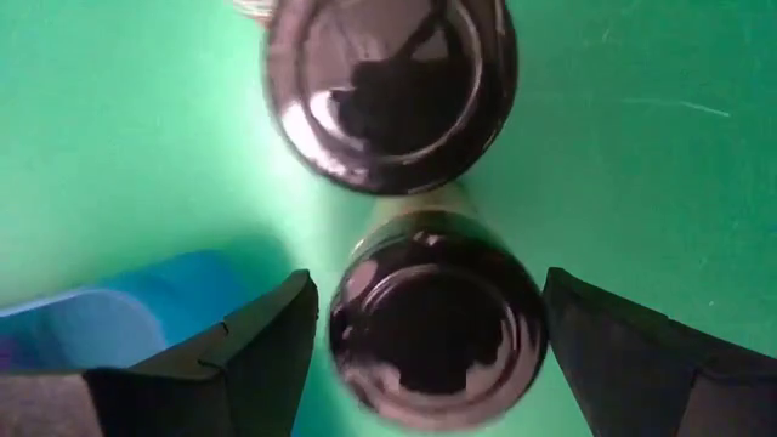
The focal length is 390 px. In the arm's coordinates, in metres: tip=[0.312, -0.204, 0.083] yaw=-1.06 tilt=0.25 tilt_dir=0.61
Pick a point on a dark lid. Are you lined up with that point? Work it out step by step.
Dark lid: pixel (438, 339)
Where the gripper would land: (428, 291)
Error right in the image ≈ 0.000 m
Error up in the image ≈ -0.001 m
Image right, in the arm's axes = (cos(yaw), sin(yaw)) = (cos(-1.06), sin(-1.06)) = (0.489, -0.872)
Image up, in the arm's axes = (-sin(yaw), cos(yaw)) = (0.872, 0.489)
Move = error right × image right + error up × image up = 0.000 × (0.489, -0.872) + (-0.001) × (0.872, 0.489) = (-0.001, 0.000) m
Target = tip + move = (0.312, -0.204) + (-0.001, 0.000) = (0.311, -0.204) m
Distance to move = √((-0.001)² + 0.000²) = 0.001 m
Lined up (within 0.02 m)? 0.001 < 0.02, so yes
